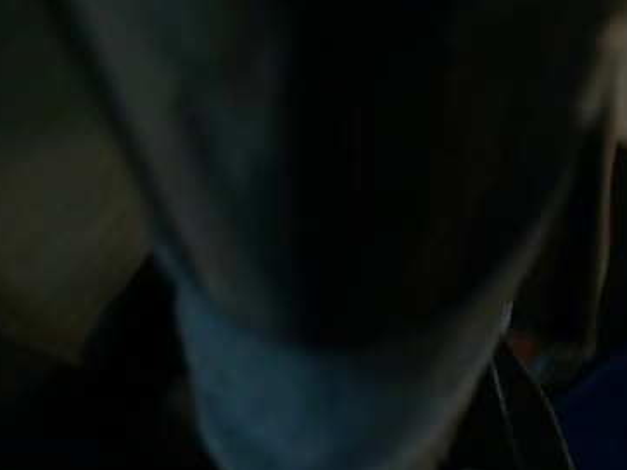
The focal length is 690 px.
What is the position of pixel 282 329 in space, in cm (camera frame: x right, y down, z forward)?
(-0.3, 1.1, 8.0)

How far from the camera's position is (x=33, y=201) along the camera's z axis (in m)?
0.853

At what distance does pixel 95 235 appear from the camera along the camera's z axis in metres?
0.819

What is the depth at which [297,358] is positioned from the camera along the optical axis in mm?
69

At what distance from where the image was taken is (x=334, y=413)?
0.065m

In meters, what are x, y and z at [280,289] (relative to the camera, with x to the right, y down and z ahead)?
(-0.004, 0.007, 0.097)

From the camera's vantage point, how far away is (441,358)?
0.070 m

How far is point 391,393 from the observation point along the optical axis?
6.7 cm

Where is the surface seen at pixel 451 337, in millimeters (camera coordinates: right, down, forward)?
(14, 11, 72)

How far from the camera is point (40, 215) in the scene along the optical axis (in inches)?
33.21

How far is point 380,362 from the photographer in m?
0.068

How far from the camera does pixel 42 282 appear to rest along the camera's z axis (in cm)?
81.0
